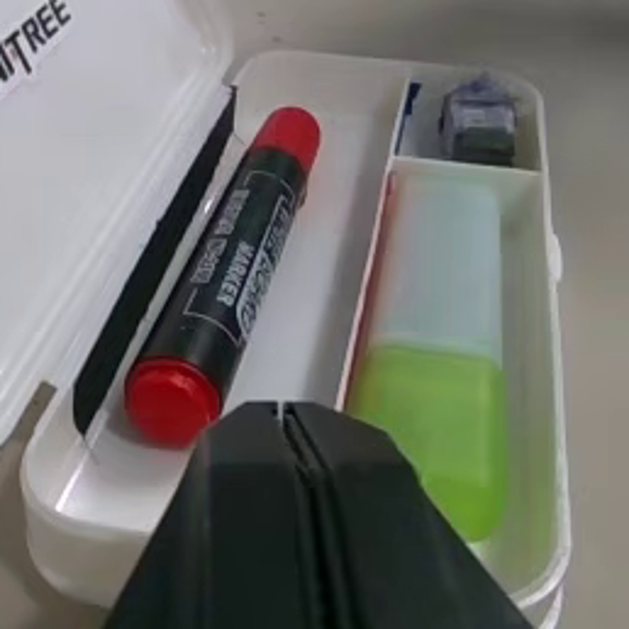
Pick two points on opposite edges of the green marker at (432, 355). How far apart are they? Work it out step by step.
Physical size ≈ 2.8 cm
Endpoints: (362, 355), (501, 355)
Size in the image = 501 − 362 = 139 px
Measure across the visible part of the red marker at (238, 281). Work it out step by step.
Physical size ≈ 1.8 cm
Endpoints: (194, 259), (264, 294)
Size in the image = √((264 − 194)² + (294 − 259)²) = 78 px
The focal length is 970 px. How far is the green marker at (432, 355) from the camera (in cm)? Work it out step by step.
Distance from the camera = focal length × physical size ÷ size in the image = 970 × 2.8 ÷ 139 = 19.5 cm
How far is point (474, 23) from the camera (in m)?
0.362
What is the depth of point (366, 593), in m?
0.065
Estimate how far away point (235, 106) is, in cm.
30.2
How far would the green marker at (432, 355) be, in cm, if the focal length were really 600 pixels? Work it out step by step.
Distance from the camera = focal length × physical size ÷ size in the image = 600 × 2.8 ÷ 139 = 12.1 cm
